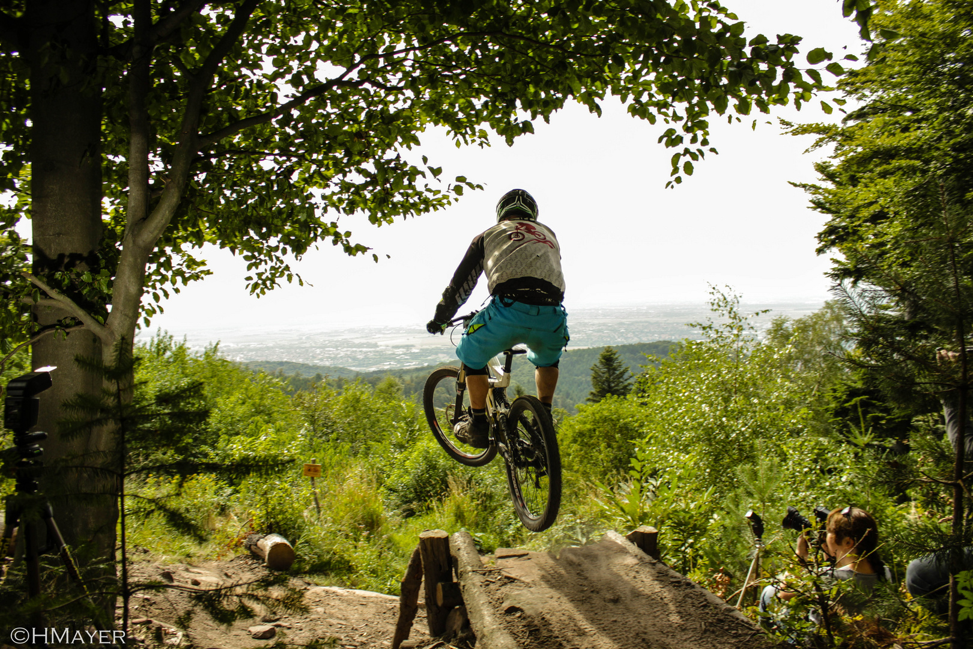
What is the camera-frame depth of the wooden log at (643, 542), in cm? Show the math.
Edges: (626, 534), (659, 559)
Actual span across the line of sight ≈ 31.6 cm
Apparent span = √((659 - 626)² + (559 - 534)²) = 41 px
Focal length ≈ 500 px
Depth = focal length × actual span / apparent span = 500 × 31.6 / 41 = 385.4 cm
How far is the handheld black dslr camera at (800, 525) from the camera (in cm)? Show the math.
Edges: (782, 520), (826, 520)
Actual span across the line of sight ≈ 30.3 cm
Apparent span = 826 - 782 = 44 px
Depth = focal length × actual span / apparent span = 500 × 30.3 / 44 = 344.3 cm
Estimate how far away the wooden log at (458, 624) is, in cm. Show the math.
Edges: (457, 606), (456, 637)
Actual span across the line of sight ≈ 24.9 cm
Apparent span = √((457 - 456)² + (637 - 606)²) = 31 px
Depth = focal length × actual span / apparent span = 500 × 24.9 / 31 = 401.6 cm
